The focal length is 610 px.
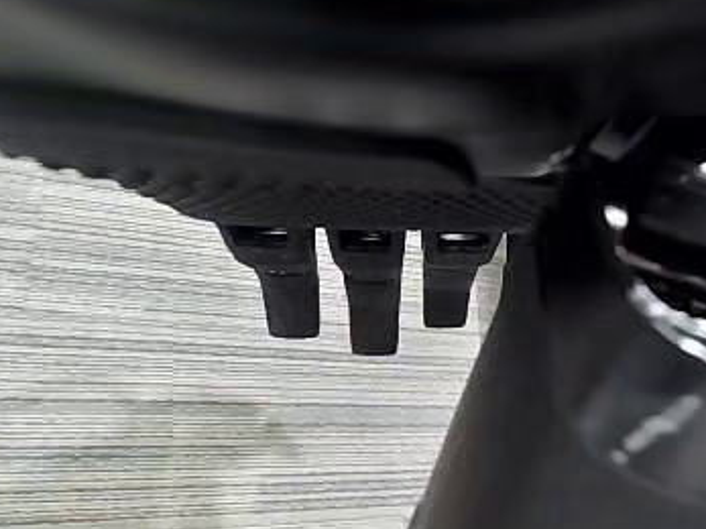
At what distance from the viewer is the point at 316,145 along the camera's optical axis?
0.065m

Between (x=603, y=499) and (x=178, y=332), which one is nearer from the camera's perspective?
(x=603, y=499)

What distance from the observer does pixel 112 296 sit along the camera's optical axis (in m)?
0.626

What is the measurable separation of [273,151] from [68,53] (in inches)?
0.73

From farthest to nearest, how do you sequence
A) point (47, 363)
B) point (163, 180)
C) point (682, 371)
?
point (47, 363) > point (163, 180) > point (682, 371)

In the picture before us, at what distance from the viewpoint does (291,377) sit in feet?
2.130

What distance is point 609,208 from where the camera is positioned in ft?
0.225

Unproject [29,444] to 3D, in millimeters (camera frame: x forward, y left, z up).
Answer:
(582, 273, -157)

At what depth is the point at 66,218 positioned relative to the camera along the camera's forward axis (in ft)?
2.072

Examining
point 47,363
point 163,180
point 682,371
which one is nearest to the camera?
point 682,371

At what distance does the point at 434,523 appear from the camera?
0.296 ft

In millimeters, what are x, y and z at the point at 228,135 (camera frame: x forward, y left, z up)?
(64, 12, 12)

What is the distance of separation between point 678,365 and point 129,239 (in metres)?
0.634

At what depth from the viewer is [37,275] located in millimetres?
614

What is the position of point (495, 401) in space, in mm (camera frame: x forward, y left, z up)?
(78, -19, -18)

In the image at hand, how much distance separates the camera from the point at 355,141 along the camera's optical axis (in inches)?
2.48

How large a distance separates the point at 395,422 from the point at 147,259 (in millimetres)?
299

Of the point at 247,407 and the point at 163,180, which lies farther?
the point at 247,407

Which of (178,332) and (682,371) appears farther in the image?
(178,332)

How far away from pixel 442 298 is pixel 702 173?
0.348 ft

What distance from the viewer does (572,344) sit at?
65mm

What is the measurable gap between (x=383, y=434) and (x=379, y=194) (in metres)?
0.612

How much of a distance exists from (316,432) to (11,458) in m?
0.258
